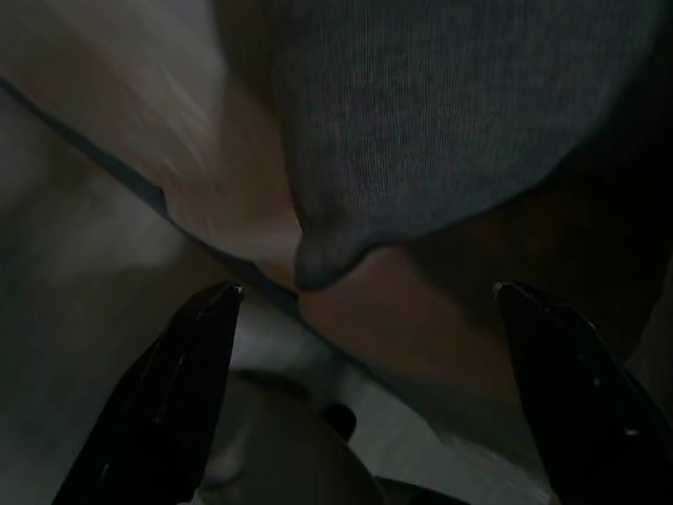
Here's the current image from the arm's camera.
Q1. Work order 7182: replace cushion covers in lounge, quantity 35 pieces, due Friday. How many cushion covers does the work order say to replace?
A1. 35 pieces

Q2. Seen from the camera, which is farther off, the spot at (469,98) or the spot at (625,430)?
A2. spot at (469,98)

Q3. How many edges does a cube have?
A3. 12 edges

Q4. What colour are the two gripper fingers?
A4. Black

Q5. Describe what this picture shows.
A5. A very dim view from a gripper shows a dark grey cushion-like fabric item with a rounded corner, lying over a brownish surface, with two dark fingers reaching in from below.

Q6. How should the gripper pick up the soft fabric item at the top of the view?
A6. Pinch its lower corner gently

